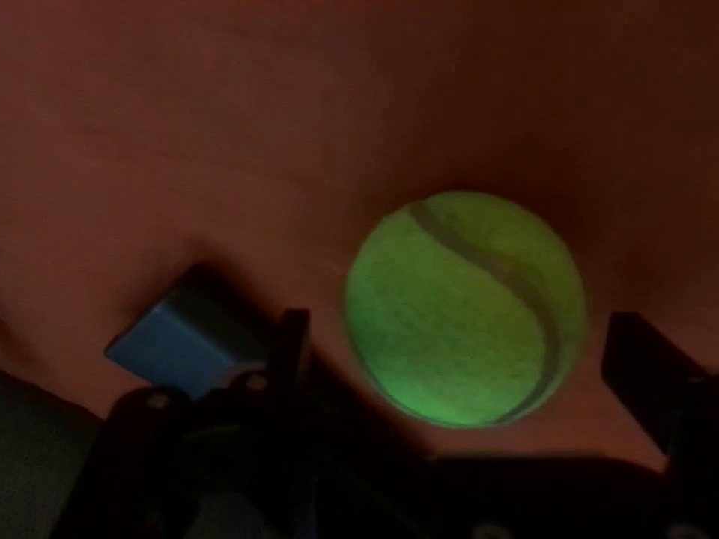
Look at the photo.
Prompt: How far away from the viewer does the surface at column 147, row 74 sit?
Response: Around 149 millimetres.

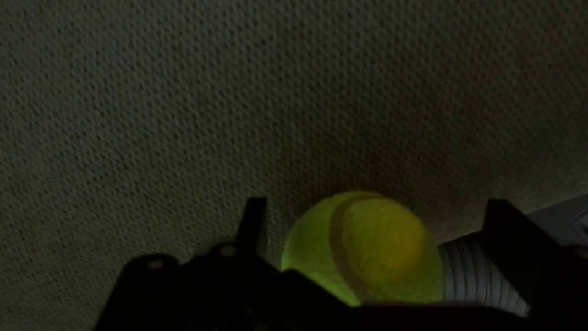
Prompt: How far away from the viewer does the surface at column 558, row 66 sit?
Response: Around 151 millimetres.

